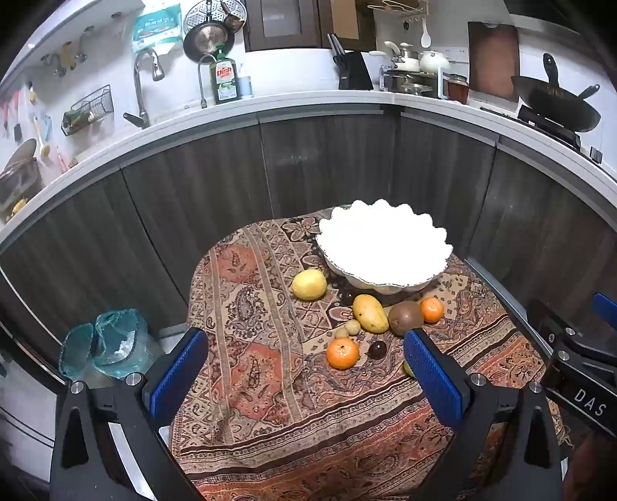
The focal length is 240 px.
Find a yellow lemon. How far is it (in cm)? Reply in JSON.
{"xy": [309, 284], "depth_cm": 41.1}
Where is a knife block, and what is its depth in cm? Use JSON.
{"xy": [353, 71], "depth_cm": 86.8}
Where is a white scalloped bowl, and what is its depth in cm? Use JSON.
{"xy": [386, 247], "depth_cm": 53.0}
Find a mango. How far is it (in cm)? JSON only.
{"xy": [371, 313], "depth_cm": 36.7}
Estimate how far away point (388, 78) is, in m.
0.93
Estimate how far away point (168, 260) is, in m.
0.68
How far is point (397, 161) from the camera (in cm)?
72.5
